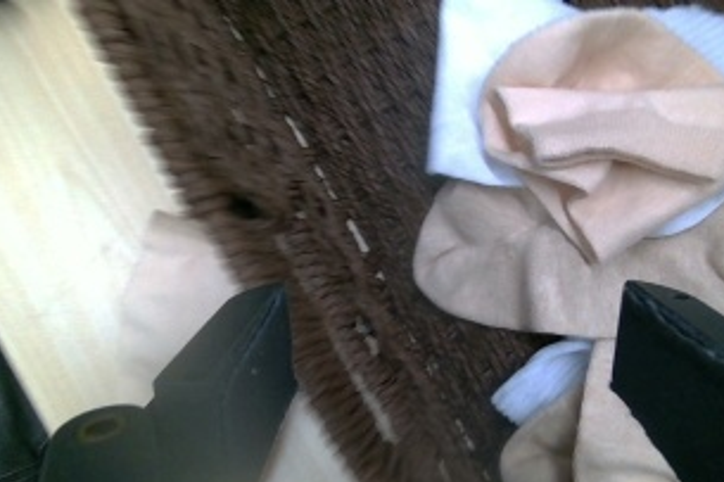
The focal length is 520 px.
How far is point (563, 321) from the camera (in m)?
0.195
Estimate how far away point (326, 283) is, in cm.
16.5
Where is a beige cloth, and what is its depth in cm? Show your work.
Location: (623, 124)
Endpoints: (534, 191), (697, 53)
Size in the image = √((697 - 534)² + (191 - 53)²) = 214 px
Real size ≈ 7.8 cm
Distance = focal length · real size / size in the image = 520 · 7.8 / 214 = 19.0 cm
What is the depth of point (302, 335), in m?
0.120
